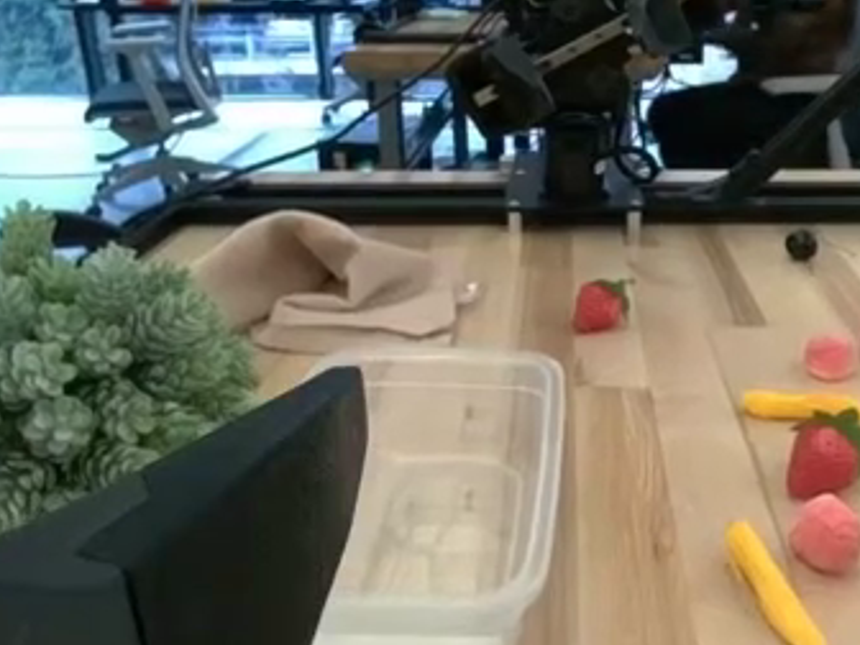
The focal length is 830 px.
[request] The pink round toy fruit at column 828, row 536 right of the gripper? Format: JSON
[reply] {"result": true}
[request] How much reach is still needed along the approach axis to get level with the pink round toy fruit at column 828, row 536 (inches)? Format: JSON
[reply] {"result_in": 7.1}
